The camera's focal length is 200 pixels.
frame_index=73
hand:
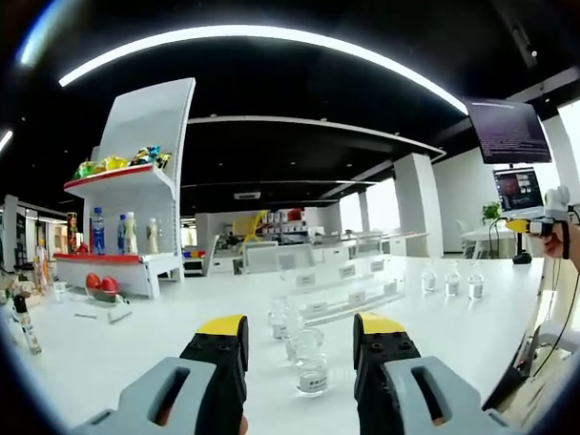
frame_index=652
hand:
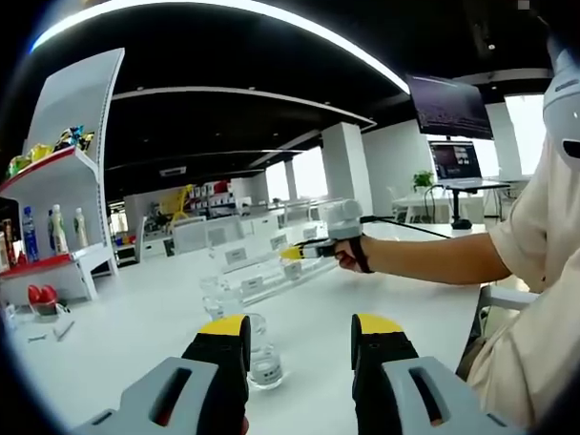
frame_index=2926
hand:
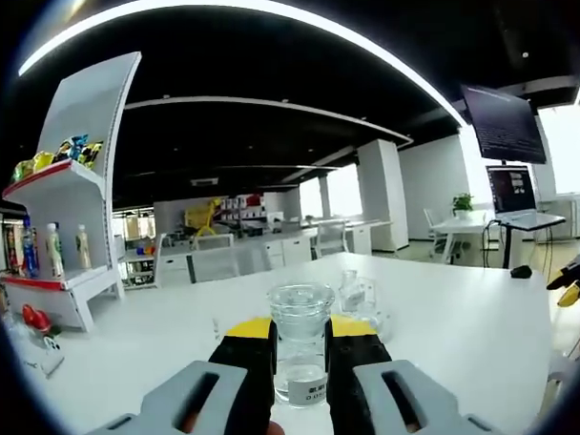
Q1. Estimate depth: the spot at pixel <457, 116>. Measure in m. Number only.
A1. 2.43

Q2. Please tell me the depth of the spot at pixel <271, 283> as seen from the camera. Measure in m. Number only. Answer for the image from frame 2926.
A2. 0.86

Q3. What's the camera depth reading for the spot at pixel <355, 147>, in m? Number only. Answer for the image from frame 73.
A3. 3.96

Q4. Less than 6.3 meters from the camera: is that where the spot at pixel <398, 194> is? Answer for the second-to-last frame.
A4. Yes

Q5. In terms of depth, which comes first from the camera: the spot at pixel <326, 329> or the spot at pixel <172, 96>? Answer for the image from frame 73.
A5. spot at pixel <326, 329>

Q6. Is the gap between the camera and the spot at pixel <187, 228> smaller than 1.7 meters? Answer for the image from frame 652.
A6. Yes

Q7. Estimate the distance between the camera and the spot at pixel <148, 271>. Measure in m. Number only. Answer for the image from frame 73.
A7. 0.60

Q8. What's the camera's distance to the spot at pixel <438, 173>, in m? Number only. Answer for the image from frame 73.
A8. 4.30

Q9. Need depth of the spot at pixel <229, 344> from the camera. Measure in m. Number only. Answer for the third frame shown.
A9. 0.07

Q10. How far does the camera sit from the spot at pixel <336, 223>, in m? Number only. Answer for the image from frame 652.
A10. 0.39

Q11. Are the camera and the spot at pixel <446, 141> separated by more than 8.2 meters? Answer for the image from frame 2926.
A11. No

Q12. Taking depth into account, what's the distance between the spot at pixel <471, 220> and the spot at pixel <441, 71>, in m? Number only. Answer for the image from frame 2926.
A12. 2.13

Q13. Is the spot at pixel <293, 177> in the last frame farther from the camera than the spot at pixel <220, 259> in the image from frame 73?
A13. Yes

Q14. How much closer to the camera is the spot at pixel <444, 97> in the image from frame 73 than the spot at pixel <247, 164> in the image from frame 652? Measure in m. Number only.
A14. 4.04

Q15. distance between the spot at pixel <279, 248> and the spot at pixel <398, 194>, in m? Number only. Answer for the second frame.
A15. 2.85

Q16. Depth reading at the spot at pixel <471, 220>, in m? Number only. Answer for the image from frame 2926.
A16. 1.66

